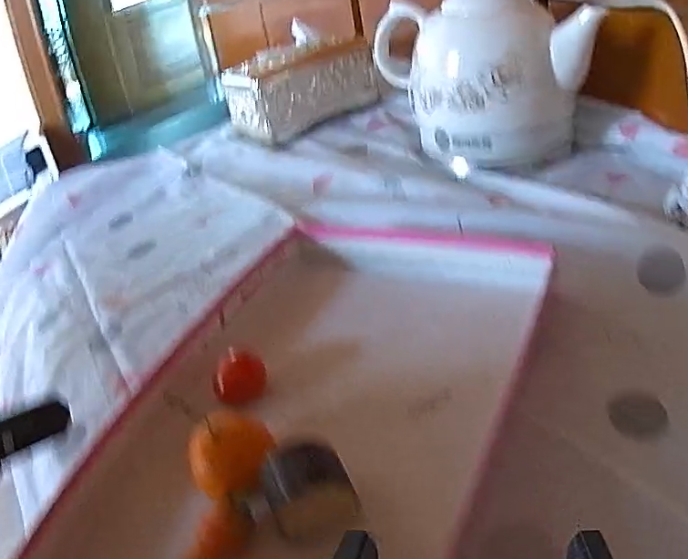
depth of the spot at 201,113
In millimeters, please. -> 932 mm.
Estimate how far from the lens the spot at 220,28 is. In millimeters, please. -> 1363 mm.
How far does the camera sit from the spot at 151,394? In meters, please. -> 0.295 m.
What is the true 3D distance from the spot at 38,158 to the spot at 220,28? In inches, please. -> 45.7 in.
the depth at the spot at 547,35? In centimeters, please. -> 42.7 cm.
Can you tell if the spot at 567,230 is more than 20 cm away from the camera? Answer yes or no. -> Yes.
